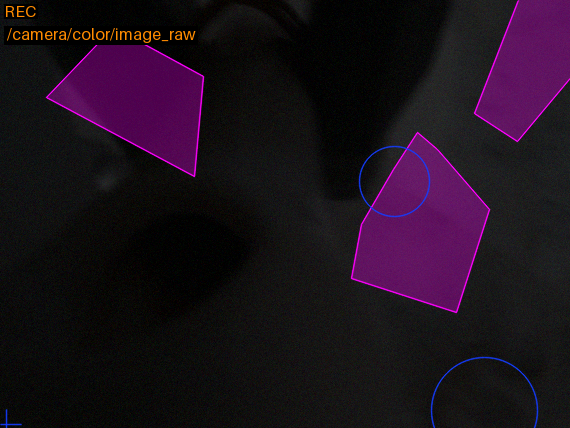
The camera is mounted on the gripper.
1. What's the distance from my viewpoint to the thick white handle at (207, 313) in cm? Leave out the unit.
5.5
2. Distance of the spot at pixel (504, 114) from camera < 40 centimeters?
nope
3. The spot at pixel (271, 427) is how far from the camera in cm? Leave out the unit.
5.2
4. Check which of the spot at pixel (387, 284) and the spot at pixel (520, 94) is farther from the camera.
spot at pixel (520, 94)
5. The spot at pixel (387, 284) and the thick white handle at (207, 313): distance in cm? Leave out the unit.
59.4
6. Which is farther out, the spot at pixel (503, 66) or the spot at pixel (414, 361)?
spot at pixel (503, 66)
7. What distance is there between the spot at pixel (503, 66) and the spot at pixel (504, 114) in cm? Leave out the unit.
8.4
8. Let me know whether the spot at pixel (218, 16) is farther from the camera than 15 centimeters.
nope
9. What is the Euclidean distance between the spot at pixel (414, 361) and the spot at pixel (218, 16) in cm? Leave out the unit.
59.7
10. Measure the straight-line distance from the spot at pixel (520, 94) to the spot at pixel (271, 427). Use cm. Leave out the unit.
79.4
